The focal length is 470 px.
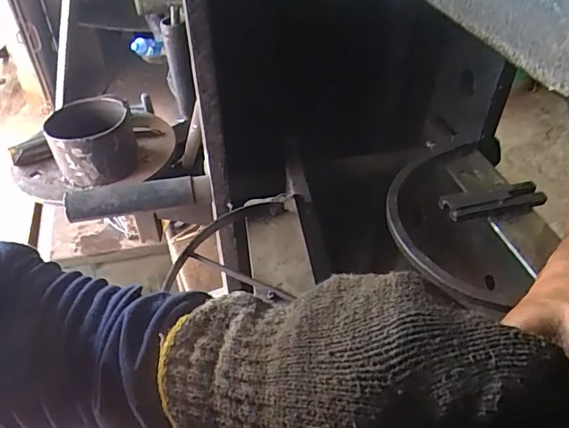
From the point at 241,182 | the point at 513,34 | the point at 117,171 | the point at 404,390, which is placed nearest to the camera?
the point at 513,34

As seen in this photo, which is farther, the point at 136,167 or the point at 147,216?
the point at 147,216

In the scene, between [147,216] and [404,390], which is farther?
[147,216]

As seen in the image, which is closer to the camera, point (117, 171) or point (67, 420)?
point (67, 420)

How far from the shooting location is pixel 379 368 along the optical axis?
15.7 centimetres

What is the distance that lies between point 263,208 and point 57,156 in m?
0.354

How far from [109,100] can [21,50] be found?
2102 mm

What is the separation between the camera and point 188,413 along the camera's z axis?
19.4cm

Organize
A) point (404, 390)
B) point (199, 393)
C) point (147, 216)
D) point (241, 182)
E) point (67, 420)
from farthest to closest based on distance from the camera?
point (147, 216)
point (241, 182)
point (67, 420)
point (199, 393)
point (404, 390)

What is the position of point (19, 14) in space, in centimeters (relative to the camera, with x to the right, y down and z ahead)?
(-131.5, -98.6, 232.4)

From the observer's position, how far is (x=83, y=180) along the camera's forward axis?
2.132ft

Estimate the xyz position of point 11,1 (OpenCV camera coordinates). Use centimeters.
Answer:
(-133.5, -103.8, 229.3)

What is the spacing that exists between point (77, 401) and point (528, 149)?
2598 millimetres

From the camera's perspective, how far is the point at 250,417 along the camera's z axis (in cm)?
17.8

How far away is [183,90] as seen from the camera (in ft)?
2.629

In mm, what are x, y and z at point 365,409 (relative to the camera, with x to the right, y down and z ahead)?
(27, 64, 154)

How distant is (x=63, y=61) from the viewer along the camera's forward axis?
2.512m

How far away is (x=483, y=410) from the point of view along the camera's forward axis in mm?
147

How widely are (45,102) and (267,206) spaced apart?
8.321 feet

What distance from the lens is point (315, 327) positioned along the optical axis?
0.181m

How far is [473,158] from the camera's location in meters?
0.514

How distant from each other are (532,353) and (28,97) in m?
2.873

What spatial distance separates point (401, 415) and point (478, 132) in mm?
443
